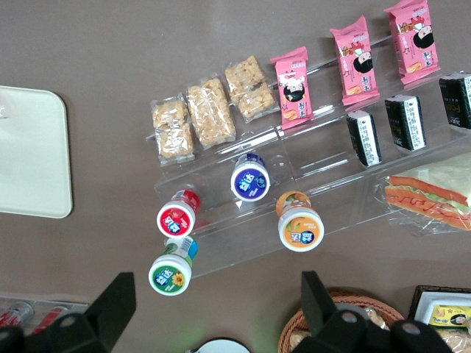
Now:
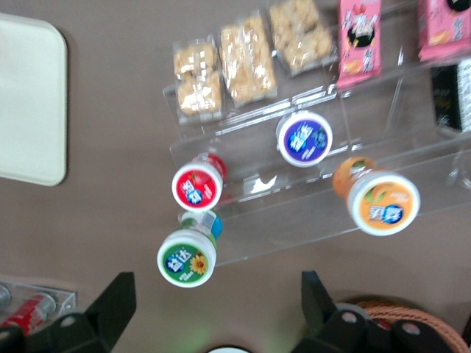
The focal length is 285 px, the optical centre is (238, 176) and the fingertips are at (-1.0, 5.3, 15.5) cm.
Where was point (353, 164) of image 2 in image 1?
[287, 197]
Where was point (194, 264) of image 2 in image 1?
[175, 279]
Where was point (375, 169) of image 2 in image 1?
[298, 204]
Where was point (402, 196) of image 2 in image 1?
[311, 225]
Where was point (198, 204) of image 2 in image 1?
[177, 232]
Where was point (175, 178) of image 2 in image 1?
[159, 214]
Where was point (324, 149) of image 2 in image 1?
[264, 189]
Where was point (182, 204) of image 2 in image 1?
[165, 234]
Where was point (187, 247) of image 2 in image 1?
[169, 268]
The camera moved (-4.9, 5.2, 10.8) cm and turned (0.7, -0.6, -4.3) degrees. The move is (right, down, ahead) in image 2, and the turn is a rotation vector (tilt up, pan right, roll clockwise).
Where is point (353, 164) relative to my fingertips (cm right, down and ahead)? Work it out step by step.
In image 1: (287, 197)
Lens distortion: small
Corrected for the turn = (287, 197) rotated by (-0.7, 0.6, 4.3) degrees = (288, 204)
Disparity in x = 288 - 353 = -65 px
Pixels from centre = 288 - 238 = 50 px
Depth = (focal length · move right - pixels from centre · move ahead) / disparity = (285 · (-4.9) - 50 · 10.8) / (-65) = (-1396.5 - 540) / (-65) = -1936.5 / (-65) = 29.8 cm
Right of the camera = (x - centre x) · depth / focal length = (353 - 238) · 29.8 / 285 = 12.0 cm
Down from the camera = (y - centre y) · depth / focal length = (164 - 176) · 29.8 / 285 = -1.3 cm
From the fingertips = (right, down, depth) - fingertips = (12.0, -1.3, 29.8) - (-1.0, 5.3, 15.5) = (13.0, -6.6, 14.3) cm
Would closing now pinch that exact spot? no
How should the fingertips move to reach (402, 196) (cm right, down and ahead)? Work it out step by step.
In image 1: (311, 225)
Lens distortion: small
Corrected for the turn = (311, 225) rotated by (-0.7, 0.6, 4.3) degrees = (310, 234)
Disparity in x = 310 - 402 = -92 px
Pixels from centre = 310 - 238 = 72 px
Depth = (focal length · move right - pixels from centre · move ahead) / disparity = (285 · (-4.9) - 72 · 10.8) / (-92) = (-1396.5 - 777.6) / (-92) = -2174.1 / (-92) = 23.6 cm
Right of the camera ≈ 13.7 cm
Down from the camera ≈ 1.7 cm
From the fingertips = (right, down, depth) - fingertips = (13.7, 1.7, 23.6) - (-1.0, 5.3, 15.5) = (14.7, -3.6, 8.1) cm
Would closing now pinch that exact spot? no
